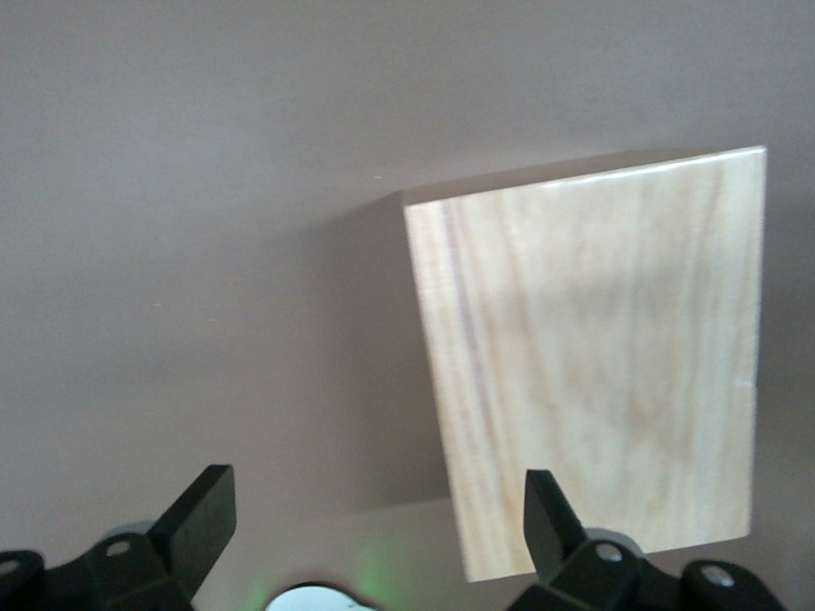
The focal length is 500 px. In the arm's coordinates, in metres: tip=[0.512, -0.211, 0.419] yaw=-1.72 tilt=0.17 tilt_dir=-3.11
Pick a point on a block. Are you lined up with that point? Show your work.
Block: at (587, 287)
Spot straight below the gripper: (391, 273)
Offset right in the picture ≈ 0.149 m
Offset up in the picture ≈ 0.024 m (as if seen from straight overhead; perspective puts the point's pixel below the landing spot)
Picture right, in the arm's axes = (cos(yaw), sin(yaw)) = (cos(-1.72), sin(-1.72)) = (-0.149, -0.989)
Picture up, in the arm's axes = (-sin(yaw), cos(yaw)) = (0.989, -0.149)
Move = offset right · picture right + offset up · picture up = 0.149 · (-0.149, -0.989) + 0.024 · (0.989, -0.149) = (0.002, -0.151) m
New position = tip + move = (0.512, -0.211) + (0.002, -0.151) = (0.514, -0.362) m
Length of the move = √(0.002² + (-0.151)²) = 0.151 m
Lined up (within 0.02 m)? 0.151 ≥ 0.02, so no
